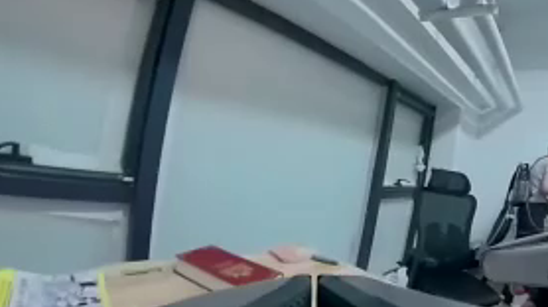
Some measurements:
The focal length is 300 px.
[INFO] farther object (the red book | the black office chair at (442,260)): The black office chair
